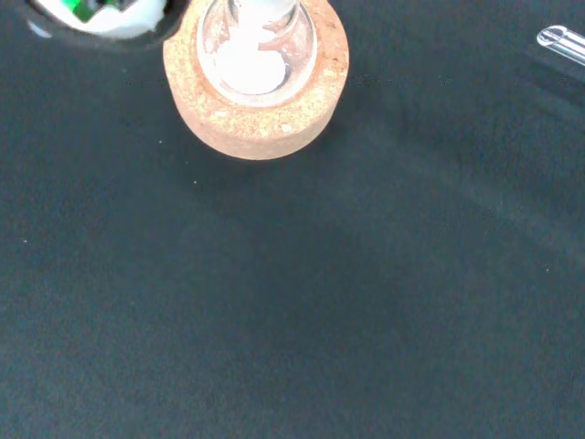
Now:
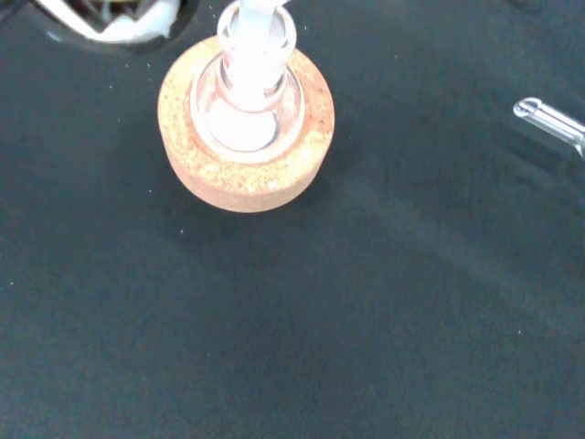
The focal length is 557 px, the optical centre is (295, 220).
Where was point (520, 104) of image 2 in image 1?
[544, 33]
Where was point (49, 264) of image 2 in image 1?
[61, 220]
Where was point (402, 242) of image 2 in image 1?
[423, 184]
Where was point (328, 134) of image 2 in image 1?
[343, 73]
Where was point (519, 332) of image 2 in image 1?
[547, 270]
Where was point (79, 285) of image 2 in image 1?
[94, 240]
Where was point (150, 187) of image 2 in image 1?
[159, 137]
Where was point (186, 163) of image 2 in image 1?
[195, 109]
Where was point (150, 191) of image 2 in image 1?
[159, 141]
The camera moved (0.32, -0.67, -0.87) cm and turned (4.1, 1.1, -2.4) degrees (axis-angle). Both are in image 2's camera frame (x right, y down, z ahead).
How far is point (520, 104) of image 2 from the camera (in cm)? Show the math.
In image 1: (544, 33)
Lens distortion: small
Corrected for the turn = (544, 33) rotated by (-4.1, -1.1, 2.4) degrees = (533, 88)
Disparity in y = 88 − 104 = -16 px
Pixels from centre = 88 − 220 = -132 px
Depth = (focal length × move down − pixels from centre × move ahead) ÷ disparity = (557 × (-0.67) − (-132) × (-0.87)) ÷ (-16) = (-373.19 − 114.84) ÷ (-16) = -488.03 ÷ (-16) = 30.5 cm
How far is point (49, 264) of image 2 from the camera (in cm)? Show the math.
In image 1: (61, 220)
Lens distortion: small
Corrected for the turn = (61, 220) rotated by (-4.1, -1.1, 2.4) degrees = (47, 250)
Disparity in y = 250 − 264 = -14 px
Pixels from centre = 250 − 220 = 30 px
Depth = (focal length × move down − pixels from centre × move ahead) ÷ disparity = (557 × (-0.67) − 30 × (-0.87)) ÷ (-14) = (-373.19 − (-26.1)) ÷ (-14) = -347.09 ÷ (-14) = 24.8 cm
